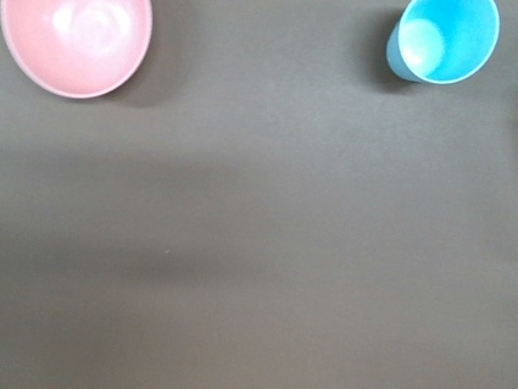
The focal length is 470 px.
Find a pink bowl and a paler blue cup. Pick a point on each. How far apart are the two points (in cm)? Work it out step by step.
Pink bowl: at (74, 23), depth ≈ 45.5 cm
Paler blue cup: at (446, 32), depth ≈ 43.5 cm
Gap across the image ≈ 35.3 cm
Depth gap = 45.5 - 43.5 = 2.0 cm
Total distance = √(gap across the image² + depth gap²) = √(35.3² + 2.0²) = 35.4 cm
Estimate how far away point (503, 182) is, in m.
0.479
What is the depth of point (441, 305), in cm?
51.9
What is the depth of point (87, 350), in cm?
56.5
